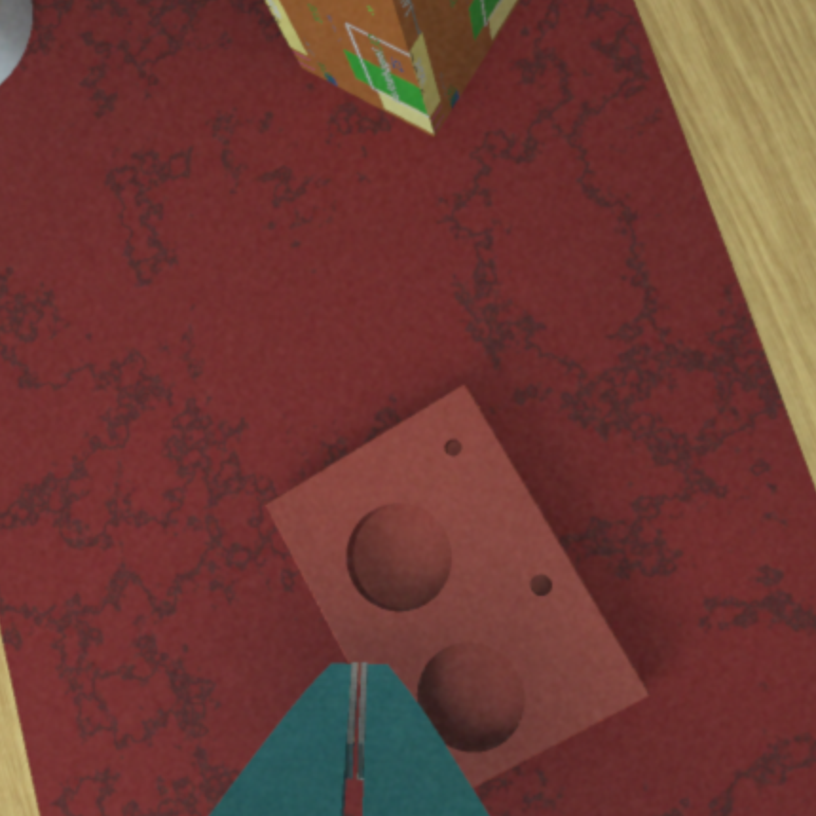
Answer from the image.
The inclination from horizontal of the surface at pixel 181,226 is 0°.
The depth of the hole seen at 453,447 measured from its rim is 0.5 centimetres.
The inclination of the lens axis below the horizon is 76°.
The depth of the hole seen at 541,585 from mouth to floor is 0.6 centimetres.
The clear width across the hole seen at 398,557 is 3.2 centimetres.
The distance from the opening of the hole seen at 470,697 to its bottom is 0.6 centimetres.
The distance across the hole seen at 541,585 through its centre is 0.6 centimetres.
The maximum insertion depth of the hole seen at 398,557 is 0.8 centimetres.
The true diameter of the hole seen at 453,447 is 0.5 centimetres.
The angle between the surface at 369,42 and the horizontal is 90°.
